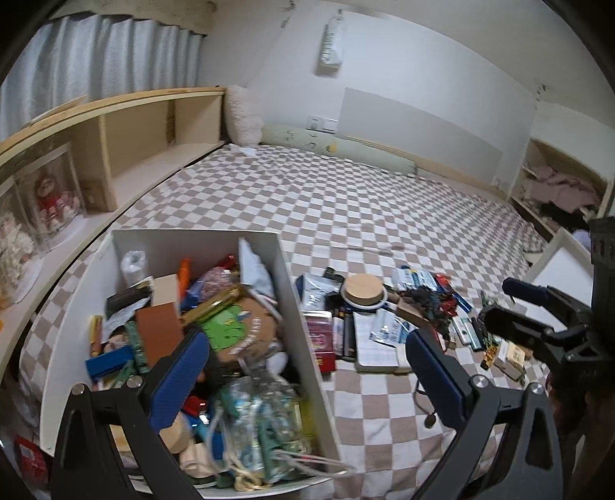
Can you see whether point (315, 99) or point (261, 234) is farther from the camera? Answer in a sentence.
The farther one is point (315, 99).
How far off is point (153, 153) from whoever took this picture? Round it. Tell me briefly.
Maybe 32 inches.
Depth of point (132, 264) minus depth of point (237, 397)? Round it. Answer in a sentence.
That's about 4 inches.
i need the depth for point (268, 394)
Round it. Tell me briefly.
Around 7 inches.
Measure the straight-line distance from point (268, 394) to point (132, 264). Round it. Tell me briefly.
About 10 inches.
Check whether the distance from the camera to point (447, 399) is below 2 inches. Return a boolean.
false
